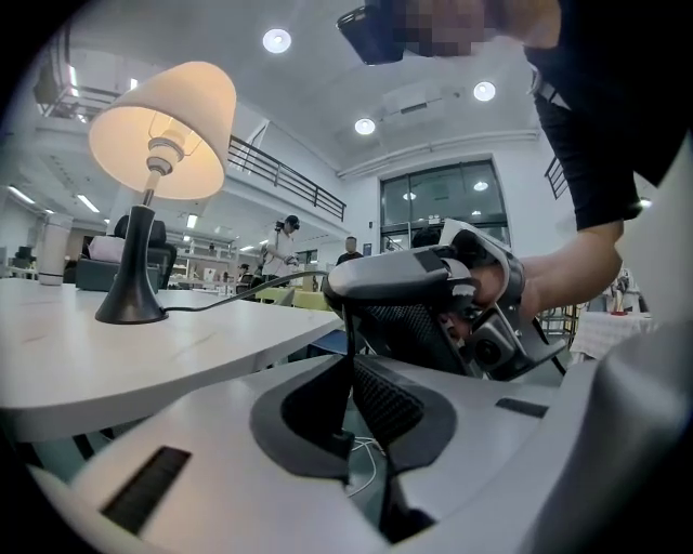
### What's the camera depth reading for point [271, 174] in feet? Number only.
10.5

### the depth at point [300, 320] in feet? Number only.
0.7

### depth from camera for point [267, 185]
Measure in feet. Number only.
9.6

### Depth reading at point [250, 202] in feet? Number only.
9.3

### Going by depth from the camera, is point [332, 298] the nearer one relative to point [470, 206]? Return a boolean.
true

### Say whether point [481, 360] is located less than 0.12 ft from the camera that shot this. Return a boolean.
false

